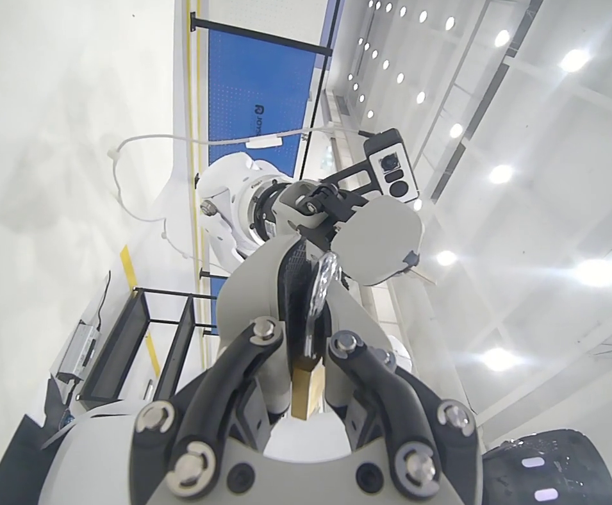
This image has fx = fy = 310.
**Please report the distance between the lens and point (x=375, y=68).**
Approximately 730 cm

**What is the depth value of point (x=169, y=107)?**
Approximately 54 cm

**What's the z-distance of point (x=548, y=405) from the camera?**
Approximately 342 cm

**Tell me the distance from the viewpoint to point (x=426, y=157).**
Approximately 587 cm

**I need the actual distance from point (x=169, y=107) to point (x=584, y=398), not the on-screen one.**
Approximately 429 cm

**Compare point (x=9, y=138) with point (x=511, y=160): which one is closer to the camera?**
Point (x=9, y=138)

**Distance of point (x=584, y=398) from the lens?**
Approximately 288 cm

